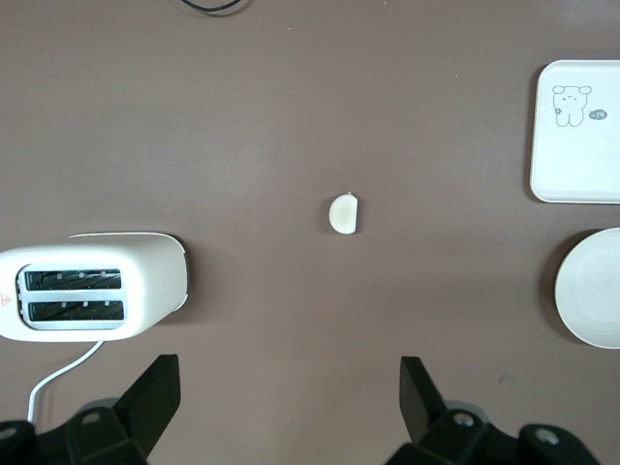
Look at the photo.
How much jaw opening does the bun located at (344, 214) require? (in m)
Approx. 0.05m

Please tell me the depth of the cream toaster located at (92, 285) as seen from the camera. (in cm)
Approx. 53cm

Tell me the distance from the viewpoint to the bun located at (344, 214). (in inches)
Approx. 23in

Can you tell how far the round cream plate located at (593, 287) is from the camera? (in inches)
Approx. 24in

